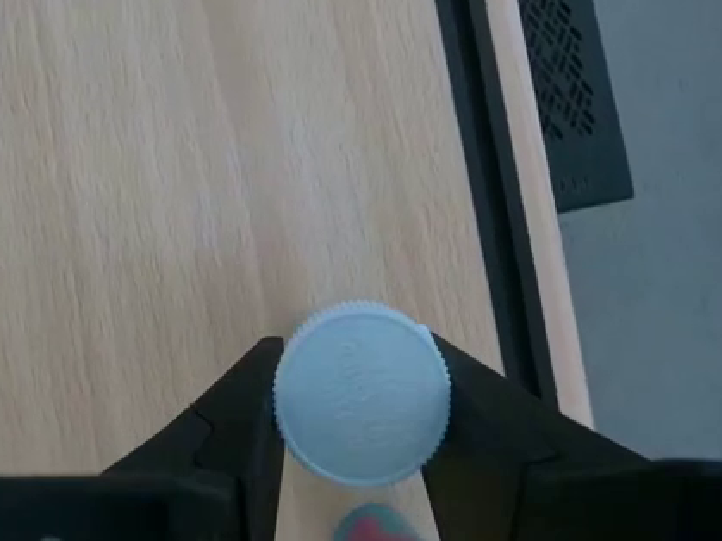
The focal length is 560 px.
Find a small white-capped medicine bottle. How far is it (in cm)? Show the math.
Location: (364, 393)
Endpoints: (361, 302), (361, 485)
Apparent size = 485 − 302 = 183 px
Physical size ≈ 2.7 cm
Depth = focal length × physical size ÷ apparent size = 560 × 2.7 ÷ 183 = 8.3 cm
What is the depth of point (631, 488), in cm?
4.4
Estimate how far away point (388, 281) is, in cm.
15.3
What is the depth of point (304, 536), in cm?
14.6
